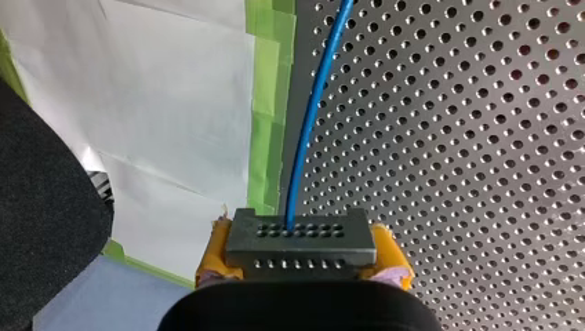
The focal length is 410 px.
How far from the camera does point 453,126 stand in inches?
14.88

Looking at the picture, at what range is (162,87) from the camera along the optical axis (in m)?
0.499

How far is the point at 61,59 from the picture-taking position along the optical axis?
54.3 cm

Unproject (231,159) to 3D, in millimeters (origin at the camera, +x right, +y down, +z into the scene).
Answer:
(-78, -22, 511)

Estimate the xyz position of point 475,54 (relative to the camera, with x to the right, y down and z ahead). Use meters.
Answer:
(0.147, -0.100, 0.339)

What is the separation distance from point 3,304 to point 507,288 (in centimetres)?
63.3

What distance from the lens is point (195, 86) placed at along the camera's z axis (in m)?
0.475

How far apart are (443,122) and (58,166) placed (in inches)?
21.64

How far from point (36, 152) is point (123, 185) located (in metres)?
0.128

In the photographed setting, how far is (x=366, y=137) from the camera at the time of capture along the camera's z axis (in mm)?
417

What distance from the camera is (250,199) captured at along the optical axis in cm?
53.1

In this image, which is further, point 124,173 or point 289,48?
point 124,173

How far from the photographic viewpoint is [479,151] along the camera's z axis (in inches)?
15.00

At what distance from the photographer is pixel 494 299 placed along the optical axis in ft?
1.524

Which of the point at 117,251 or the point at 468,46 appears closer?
the point at 468,46

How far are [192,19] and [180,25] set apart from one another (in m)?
0.019

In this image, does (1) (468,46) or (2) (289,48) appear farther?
(2) (289,48)
